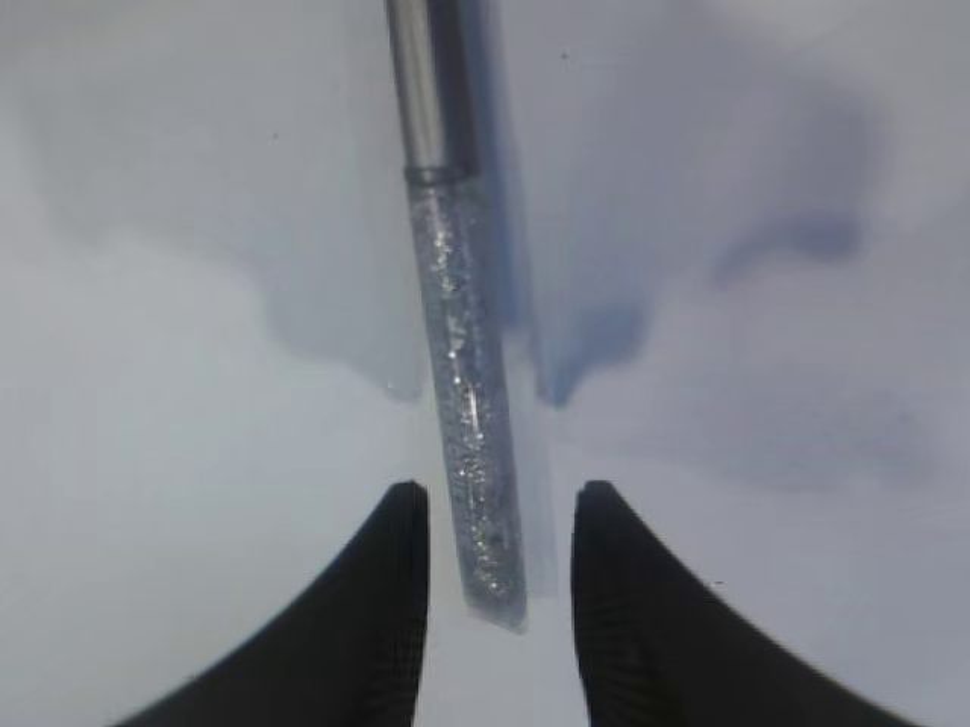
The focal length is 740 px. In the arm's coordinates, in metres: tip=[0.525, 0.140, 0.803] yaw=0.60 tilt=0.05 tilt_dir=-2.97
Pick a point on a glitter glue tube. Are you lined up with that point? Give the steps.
Glitter glue tube: at (463, 393)
Spot straight below the gripper: (504, 450)
Gap right in the image ≈ -0.008 m
Gap up in the image ≈ 0.011 m
Image right, in the arm's axes = (cos(yaw), sin(yaw)) = (cos(0.60), sin(0.60)) = (0.825, 0.565)
Image up, in the arm's axes = (-sin(yaw), cos(yaw)) = (-0.565, 0.825)
Move = gap right × image right + gap up × image up = -0.008 × (0.825, 0.565) + 0.011 × (-0.565, 0.825) = (-0.013, 0.005) m
New position = tip + move = (0.525, 0.140) + (-0.013, 0.005) = (0.512, 0.145) m
Length of the move = √((-0.013)² + 0.005²) = 0.014 m
Lined up (within 0.02 m)? 0.014 < 0.02, so yes
